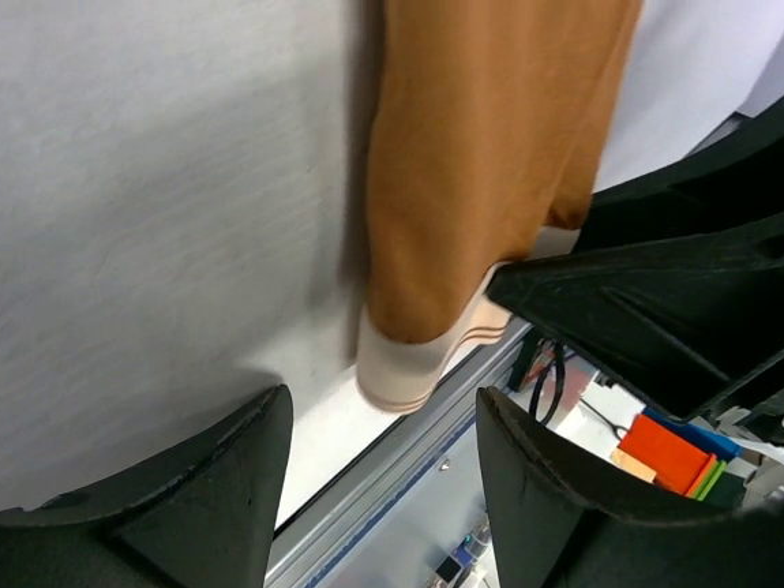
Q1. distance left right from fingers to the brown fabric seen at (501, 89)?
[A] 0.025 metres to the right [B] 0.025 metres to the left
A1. [A]

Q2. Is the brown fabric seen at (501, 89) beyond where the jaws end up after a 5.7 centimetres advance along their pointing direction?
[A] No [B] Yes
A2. [A]

